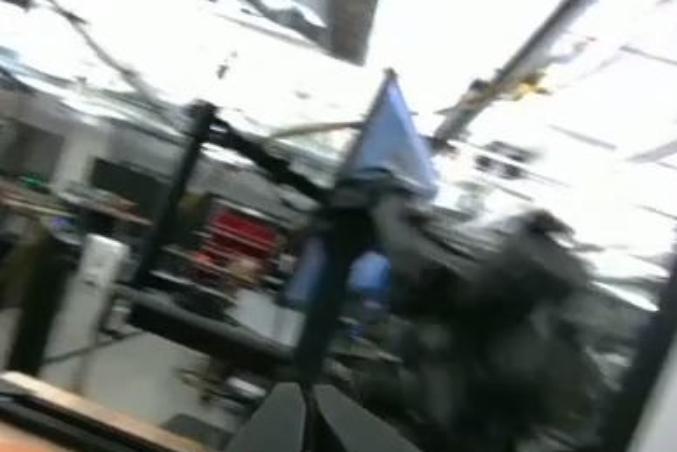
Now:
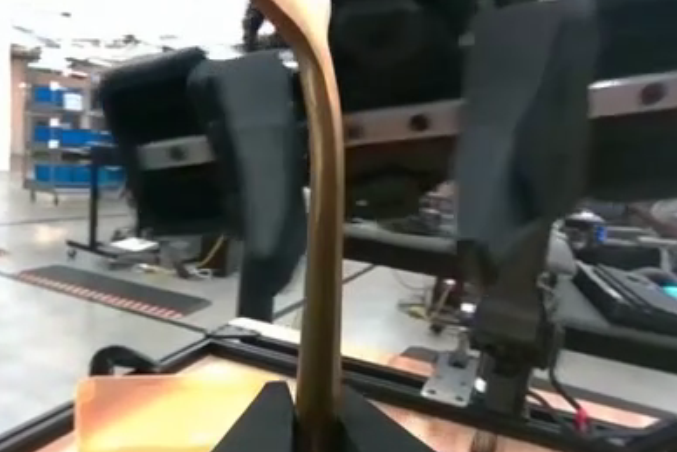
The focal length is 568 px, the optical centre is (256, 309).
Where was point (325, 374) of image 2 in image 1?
moved
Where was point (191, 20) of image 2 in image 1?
[13, 38]
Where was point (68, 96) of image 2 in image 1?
out of view
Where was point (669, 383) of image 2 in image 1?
out of view
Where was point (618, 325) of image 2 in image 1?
hidden
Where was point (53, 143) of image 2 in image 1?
out of view
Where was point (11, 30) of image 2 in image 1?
out of view
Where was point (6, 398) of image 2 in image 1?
out of view
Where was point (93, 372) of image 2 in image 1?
out of view
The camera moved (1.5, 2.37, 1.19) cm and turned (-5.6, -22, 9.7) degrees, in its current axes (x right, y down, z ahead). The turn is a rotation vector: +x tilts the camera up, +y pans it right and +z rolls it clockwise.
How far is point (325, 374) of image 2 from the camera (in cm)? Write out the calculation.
Same point in image 1: it moved, so can't triangulate
Depth by eye ~ 9.0 cm
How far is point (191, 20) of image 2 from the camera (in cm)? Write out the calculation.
Same point in image 1: (13, 38)
Lens distortion: small
Without the rotation = (13, 38) rotated by (5.6, 22, -9.7) degrees = (195, 22)
Parallax in x = 195 - 191 = 4 px, too small to triangulate
Depth by eye ~ 512.6 cm
